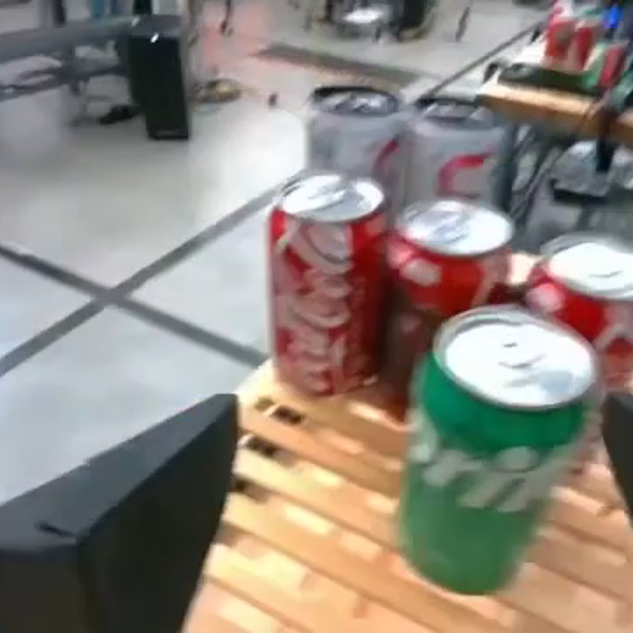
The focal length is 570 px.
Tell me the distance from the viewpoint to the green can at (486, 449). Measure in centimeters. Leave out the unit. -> 19.2
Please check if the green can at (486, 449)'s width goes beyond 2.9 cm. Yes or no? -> Yes
